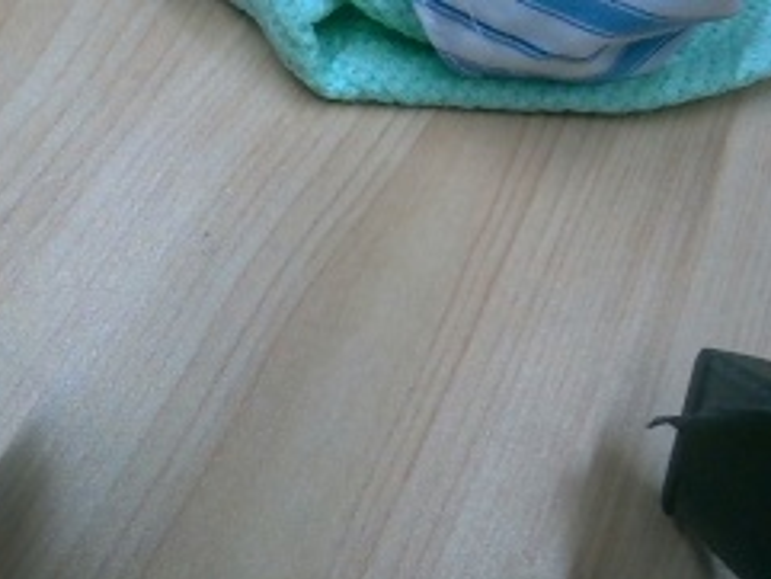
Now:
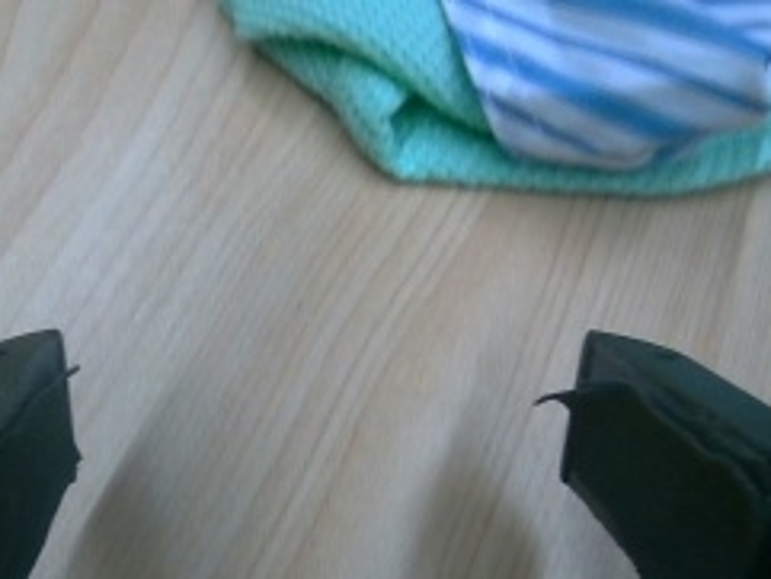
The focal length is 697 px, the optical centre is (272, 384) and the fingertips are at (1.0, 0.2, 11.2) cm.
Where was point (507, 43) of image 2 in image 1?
out of view
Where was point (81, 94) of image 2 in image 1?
out of view
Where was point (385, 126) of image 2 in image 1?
[308, 35]
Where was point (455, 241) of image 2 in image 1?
[389, 164]
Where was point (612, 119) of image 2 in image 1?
[560, 13]
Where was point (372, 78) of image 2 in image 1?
out of view
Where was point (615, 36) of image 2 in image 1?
out of view
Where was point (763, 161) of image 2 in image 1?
[744, 71]
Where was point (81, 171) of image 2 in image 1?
out of view
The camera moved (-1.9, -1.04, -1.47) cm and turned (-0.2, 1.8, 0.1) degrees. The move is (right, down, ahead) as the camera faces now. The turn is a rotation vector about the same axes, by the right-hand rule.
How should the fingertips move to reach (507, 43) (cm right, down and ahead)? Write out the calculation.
Match in image 1: out of view, so can't triangulate
Estimated depth ≈ 12.4 cm
Right of the camera = (x - centre x) × depth / focal length = (507 - 272) × 12.4 / 697 = 4.2 cm
Down from the camera = (y - centre y) × depth / focal length = (43 - 384) × 12.4 / 697 = -6.1 cm
Offset = (right, down, depth) - fingertips = (4.2, -6.1, 12.4) - (1.0, 0.2, 11.2) = (3.2, -6.3, 1.2) cm
If I closed now, would that point be between the fingertips? no
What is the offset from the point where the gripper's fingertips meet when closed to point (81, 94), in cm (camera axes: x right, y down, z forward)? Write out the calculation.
Match in image 1: out of view, so can't triangulate
Estimated depth ≈ 14.4 cm
Right of the camera = (x - centre x) × depth / focal length = (81 - 272) × 14.4 / 697 = -3.9 cm
Down from the camera = (y - centre y) × depth / focal length = (94 - 384) × 14.4 / 697 = -6.0 cm
Offset = (right, down, depth) - fingertips = (-3.9, -6.0, 14.4) - (1.0, 0.2, 11.2) = (-4.9, -6.2, 3.2) cm
If I closed now, would that point be between the fingertips? no
